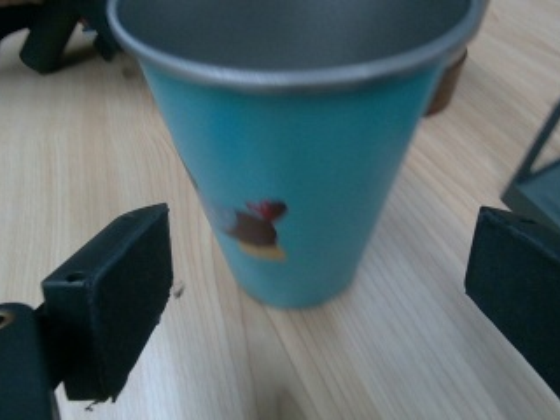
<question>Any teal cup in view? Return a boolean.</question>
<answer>true</answer>
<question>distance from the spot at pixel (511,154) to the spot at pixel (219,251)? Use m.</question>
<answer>approximately 0.171 metres</answer>
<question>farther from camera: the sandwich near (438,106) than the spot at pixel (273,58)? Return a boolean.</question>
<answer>not in frame</answer>
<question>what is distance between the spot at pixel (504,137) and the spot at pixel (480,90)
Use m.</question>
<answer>approximately 0.051 metres</answer>
